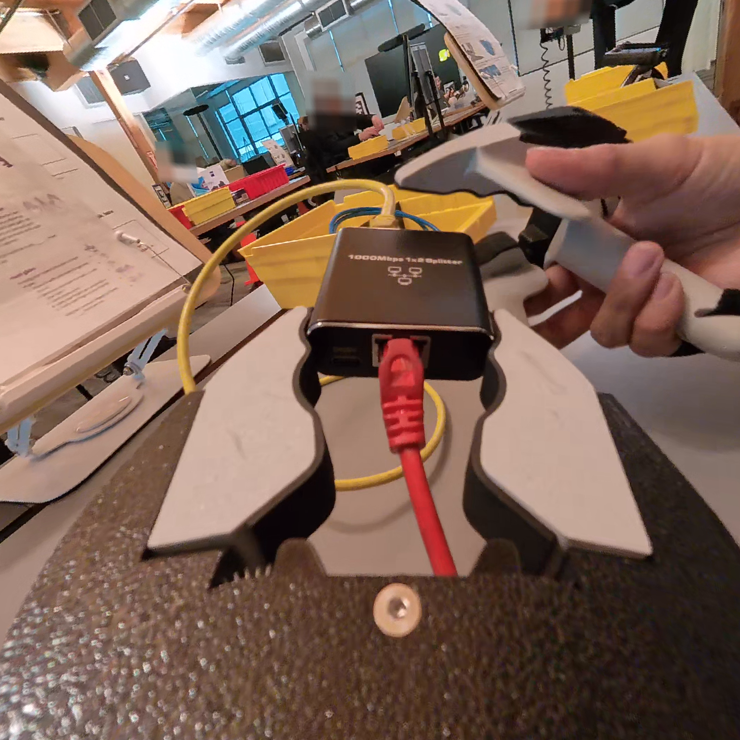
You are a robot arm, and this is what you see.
Prompt: What is the distance between the camera and the document stand at (39, 257) in inches? Roughly is fine. Answer in a sentence.
Response: The camera is 15 inches from the document stand at (39, 257).

Prompt: the camera and the black switch at (401, 282) more than 3 inches apart? Reply YES or NO.
Response: YES.

Prompt: Estimate depth: the yellow bin at (299, 263). Answer in inches. Roughly is fine. Answer in a sentence.
Response: The yellow bin at (299, 263) sits about 19 inches away.

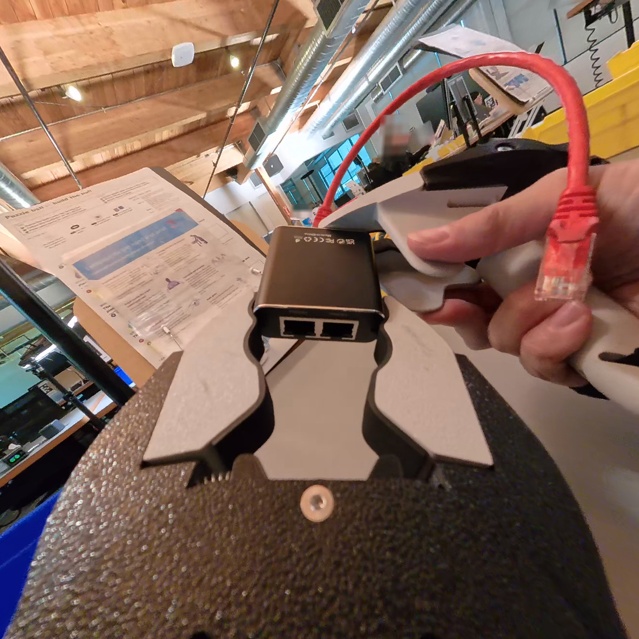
Prompt: What is the distance between the camera and the black switch at (318, 269) in inches? Roughly is fine. Answer in a sentence.
Response: The camera is 5 inches from the black switch at (318, 269).

Prompt: the camera and the board at (138, 249) more than 40 inches apart? Reply YES or NO.
Response: NO.

Prompt: Estimate depth: the black pole at (62, 332). Answer in inches. Roughly is fine. Answer in a sentence.
Response: The black pole at (62, 332) sits about 26 inches away.

